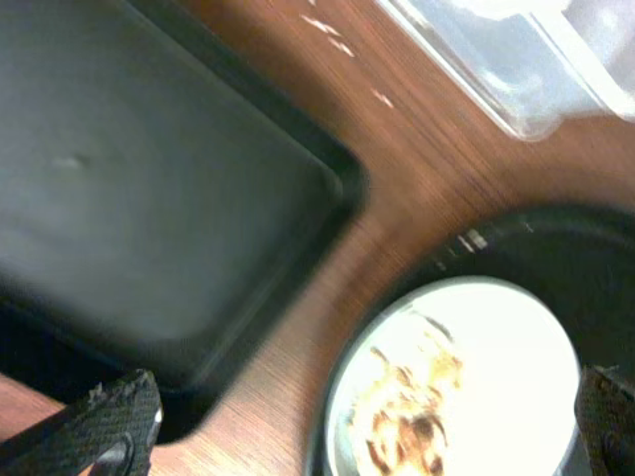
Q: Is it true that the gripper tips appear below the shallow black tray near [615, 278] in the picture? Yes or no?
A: Yes
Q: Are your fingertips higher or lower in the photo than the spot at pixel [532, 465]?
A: Higher
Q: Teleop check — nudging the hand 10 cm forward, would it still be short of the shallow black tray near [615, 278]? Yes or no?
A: Yes
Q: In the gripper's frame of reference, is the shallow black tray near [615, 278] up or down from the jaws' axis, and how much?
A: Down by 10.2 cm
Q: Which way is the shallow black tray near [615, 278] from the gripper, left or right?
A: Right
